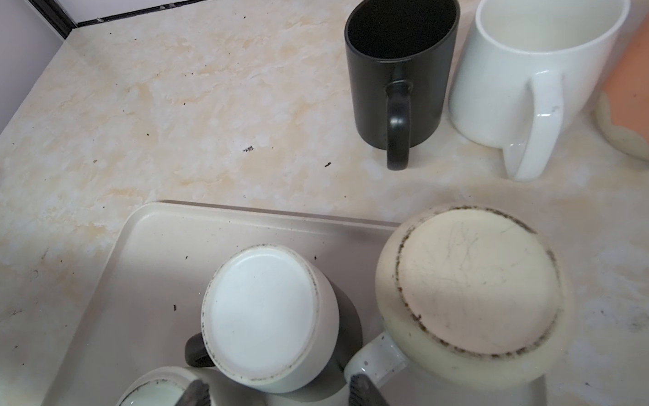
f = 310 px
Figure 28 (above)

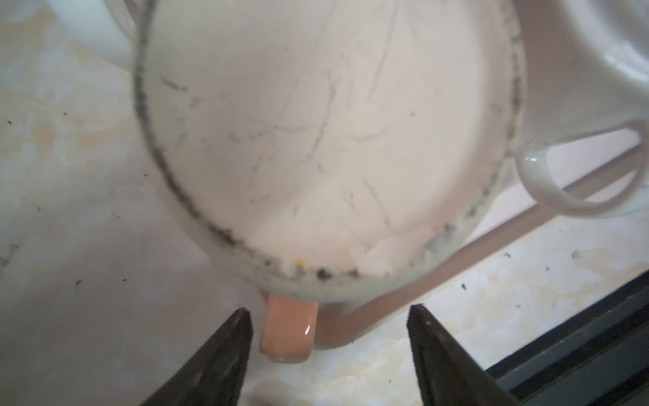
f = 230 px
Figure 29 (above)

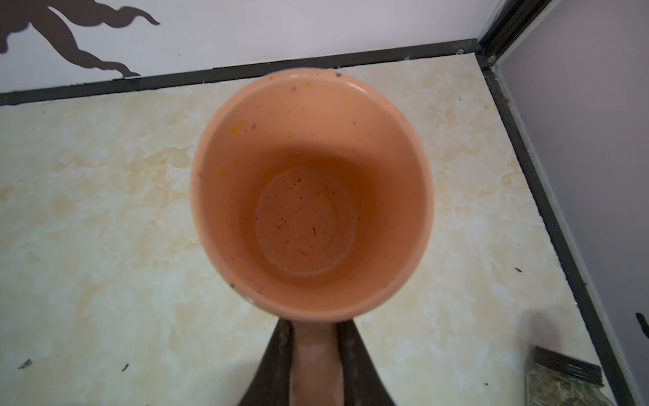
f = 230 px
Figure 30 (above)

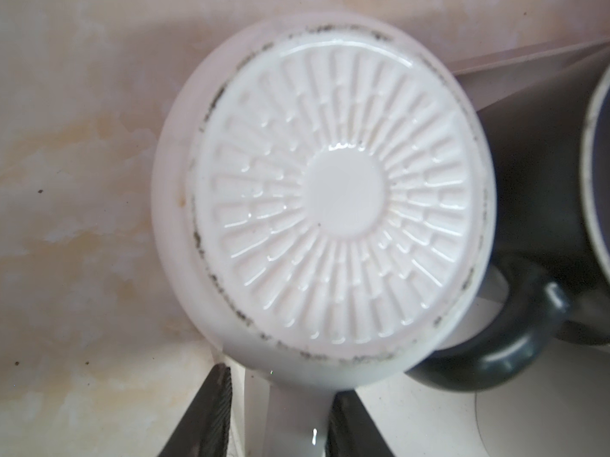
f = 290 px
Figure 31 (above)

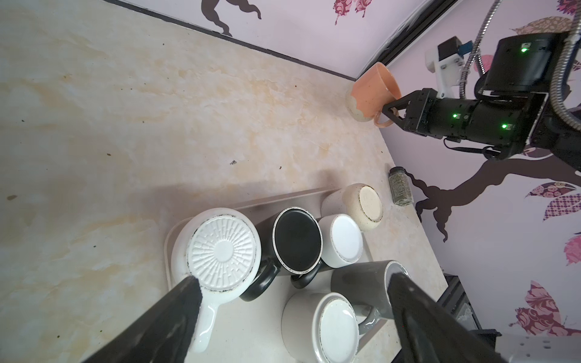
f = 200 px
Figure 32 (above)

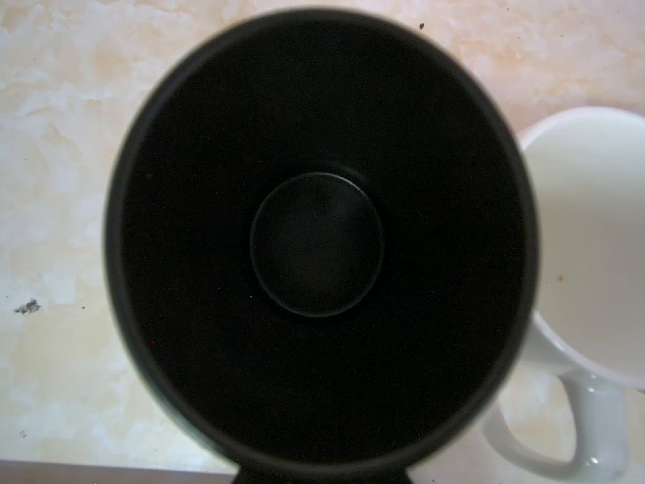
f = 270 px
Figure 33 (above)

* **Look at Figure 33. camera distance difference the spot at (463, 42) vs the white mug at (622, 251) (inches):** 3.1
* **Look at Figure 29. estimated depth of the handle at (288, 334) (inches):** 3.1
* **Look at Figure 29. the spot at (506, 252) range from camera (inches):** 5.4
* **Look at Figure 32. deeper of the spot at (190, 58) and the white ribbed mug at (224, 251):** spot at (190, 58)
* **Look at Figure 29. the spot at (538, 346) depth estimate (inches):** 5.4
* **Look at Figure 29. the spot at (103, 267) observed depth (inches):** 5.1
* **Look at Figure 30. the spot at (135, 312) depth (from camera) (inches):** 9.3
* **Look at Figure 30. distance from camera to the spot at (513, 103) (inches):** 14.1
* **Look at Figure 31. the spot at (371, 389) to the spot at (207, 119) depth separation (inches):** 4.2
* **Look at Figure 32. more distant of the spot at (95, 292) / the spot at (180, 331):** spot at (95, 292)
